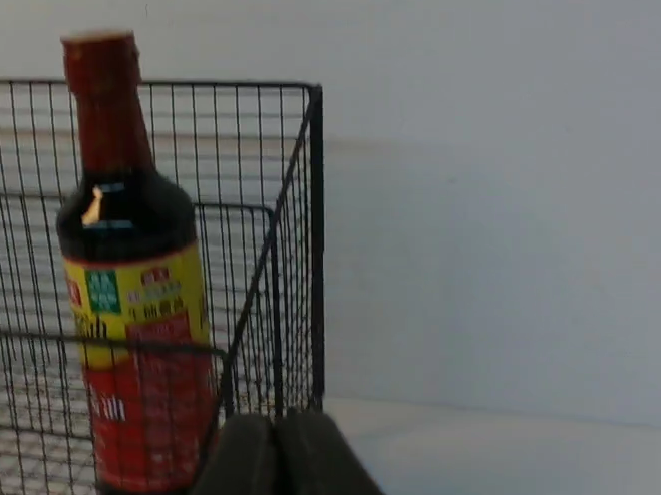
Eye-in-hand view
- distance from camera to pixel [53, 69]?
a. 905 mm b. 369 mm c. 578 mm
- c
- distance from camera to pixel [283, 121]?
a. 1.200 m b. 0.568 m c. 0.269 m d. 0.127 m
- b
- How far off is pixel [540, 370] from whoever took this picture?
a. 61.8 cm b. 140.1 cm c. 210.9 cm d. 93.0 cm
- a
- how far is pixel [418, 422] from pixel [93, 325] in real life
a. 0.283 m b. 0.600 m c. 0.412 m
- a
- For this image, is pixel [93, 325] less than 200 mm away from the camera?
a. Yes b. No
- b
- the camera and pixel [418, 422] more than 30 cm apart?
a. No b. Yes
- b
